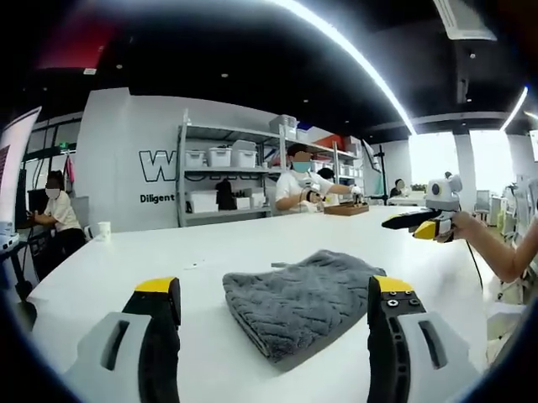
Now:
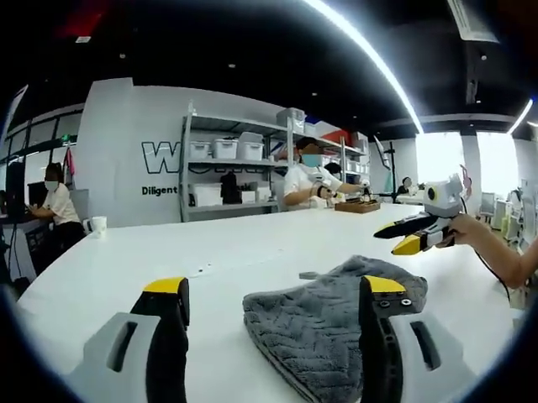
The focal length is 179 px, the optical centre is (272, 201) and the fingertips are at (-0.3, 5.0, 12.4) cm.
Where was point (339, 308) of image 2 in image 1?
[296, 287]
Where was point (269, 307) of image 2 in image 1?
[242, 284]
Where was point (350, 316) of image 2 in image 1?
[303, 292]
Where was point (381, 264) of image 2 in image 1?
[345, 257]
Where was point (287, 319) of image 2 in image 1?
[255, 294]
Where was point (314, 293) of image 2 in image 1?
[279, 276]
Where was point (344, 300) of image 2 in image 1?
[302, 282]
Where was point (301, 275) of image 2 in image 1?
[273, 264]
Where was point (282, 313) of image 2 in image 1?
[252, 288]
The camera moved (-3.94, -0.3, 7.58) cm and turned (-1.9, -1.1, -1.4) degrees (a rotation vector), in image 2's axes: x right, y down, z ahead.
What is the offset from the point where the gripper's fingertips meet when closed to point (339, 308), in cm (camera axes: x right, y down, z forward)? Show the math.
Match in image 1: (296, 287)
Lens distortion: too large to triangulate
Depth by eye ≈ 16.8 cm
Right of the camera ≈ 7.7 cm
Down from the camera ≈ 12.4 cm
Offset = (right, down, depth) − fingertips = (7.7, 12.4, 16.8) − (-0.3, 5.0, 12.4) = (8.0, 7.4, 4.4) cm
Between the fingers? no
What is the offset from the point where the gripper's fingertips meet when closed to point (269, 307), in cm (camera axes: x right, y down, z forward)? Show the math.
Match in image 1: (242, 284)
Lens distortion: too large to triangulate
Depth by eye ≈ 17.4 cm
Right of the camera ≈ -0.3 cm
Down from the camera ≈ 11.9 cm
Offset = (right, down, depth) − fingertips = (-0.3, 11.9, 17.4) − (-0.3, 5.0, 12.4) = (0.0, 6.9, 5.0) cm
Between the fingers? no
